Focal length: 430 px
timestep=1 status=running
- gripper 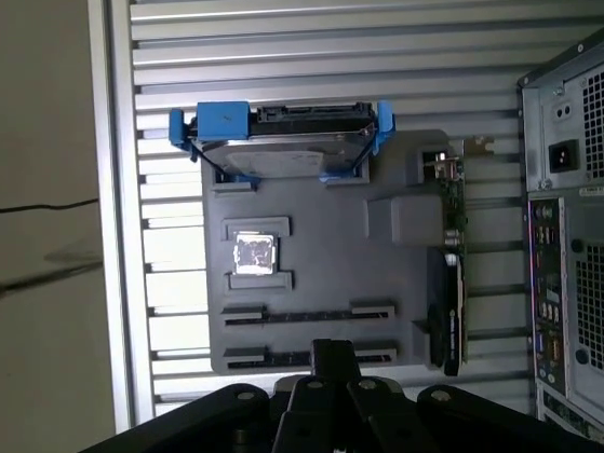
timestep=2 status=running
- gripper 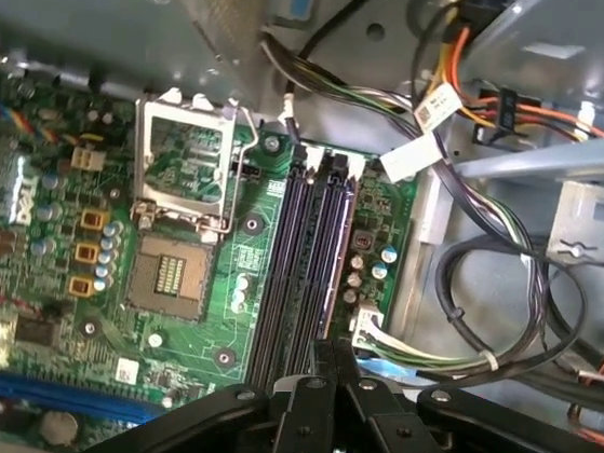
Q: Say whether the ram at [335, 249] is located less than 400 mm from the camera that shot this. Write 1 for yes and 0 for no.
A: 1
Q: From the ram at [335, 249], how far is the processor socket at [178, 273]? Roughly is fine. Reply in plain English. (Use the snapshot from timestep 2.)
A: About 84 mm apart.
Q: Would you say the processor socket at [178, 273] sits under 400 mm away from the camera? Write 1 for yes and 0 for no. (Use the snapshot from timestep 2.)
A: 1
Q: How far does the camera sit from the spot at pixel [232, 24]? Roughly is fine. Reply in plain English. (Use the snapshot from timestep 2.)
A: 145 mm from the camera.
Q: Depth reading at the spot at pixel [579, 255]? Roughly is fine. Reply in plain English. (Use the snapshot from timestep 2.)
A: About 183 mm from the camera.
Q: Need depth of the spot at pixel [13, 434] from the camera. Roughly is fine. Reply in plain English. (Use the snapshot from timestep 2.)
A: Its depth is about 233 mm.
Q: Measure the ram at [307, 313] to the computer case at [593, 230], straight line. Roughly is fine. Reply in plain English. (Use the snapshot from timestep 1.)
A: Around 224 mm.
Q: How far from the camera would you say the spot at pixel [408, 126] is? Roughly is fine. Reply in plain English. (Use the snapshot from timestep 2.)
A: Approximately 205 mm.
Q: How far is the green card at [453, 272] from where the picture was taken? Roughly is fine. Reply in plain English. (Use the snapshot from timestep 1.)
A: 300 mm, roughly.
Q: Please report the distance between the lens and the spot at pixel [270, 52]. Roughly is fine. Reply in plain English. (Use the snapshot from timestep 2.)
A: The depth is 207 mm.
